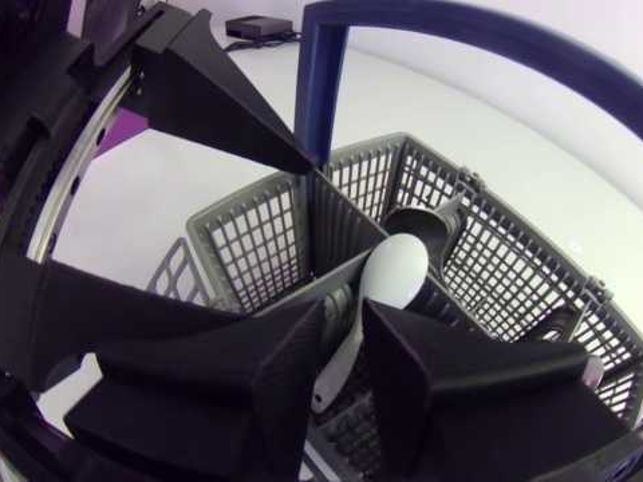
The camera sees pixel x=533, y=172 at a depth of 36.6 cm.
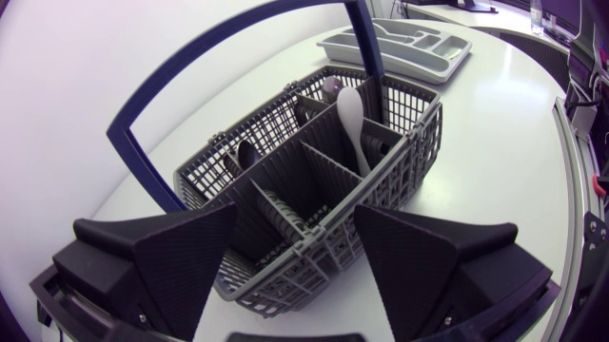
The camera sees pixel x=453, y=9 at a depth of 75.4 cm.
